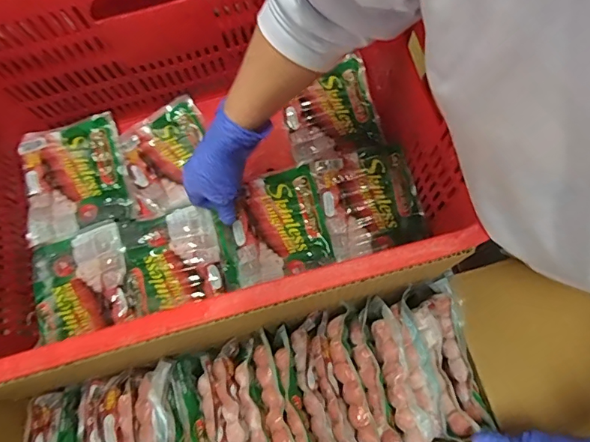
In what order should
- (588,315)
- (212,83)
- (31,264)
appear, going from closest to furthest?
(588,315) → (31,264) → (212,83)

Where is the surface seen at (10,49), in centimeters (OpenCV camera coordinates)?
(-30.4, -18.3, 52.0)

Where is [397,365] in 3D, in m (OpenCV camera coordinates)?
(0.103, 0.145, 0.471)

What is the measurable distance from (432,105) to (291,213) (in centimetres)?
22.0

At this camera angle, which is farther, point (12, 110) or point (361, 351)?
point (12, 110)

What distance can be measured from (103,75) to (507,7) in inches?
20.26

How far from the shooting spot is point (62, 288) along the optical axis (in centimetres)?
56.8

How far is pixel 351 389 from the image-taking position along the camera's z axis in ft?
1.564

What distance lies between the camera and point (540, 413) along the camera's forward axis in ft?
1.482

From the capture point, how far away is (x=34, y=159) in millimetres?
636

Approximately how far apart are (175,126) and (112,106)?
0.083m

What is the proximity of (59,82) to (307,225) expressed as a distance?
34.4 cm

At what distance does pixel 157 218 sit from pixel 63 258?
0.117 meters

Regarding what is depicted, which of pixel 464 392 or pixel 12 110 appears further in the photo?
pixel 12 110

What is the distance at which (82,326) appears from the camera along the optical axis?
1.802 ft

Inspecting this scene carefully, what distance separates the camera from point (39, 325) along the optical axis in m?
0.560

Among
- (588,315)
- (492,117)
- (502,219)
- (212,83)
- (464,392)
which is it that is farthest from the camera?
(212,83)

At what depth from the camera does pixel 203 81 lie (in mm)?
636

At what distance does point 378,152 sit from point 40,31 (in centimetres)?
40.1

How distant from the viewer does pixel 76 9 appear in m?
0.488

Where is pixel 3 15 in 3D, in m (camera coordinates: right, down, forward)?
(-0.279, -0.197, 0.467)

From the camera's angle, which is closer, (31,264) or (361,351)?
(361,351)

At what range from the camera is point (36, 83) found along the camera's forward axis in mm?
576
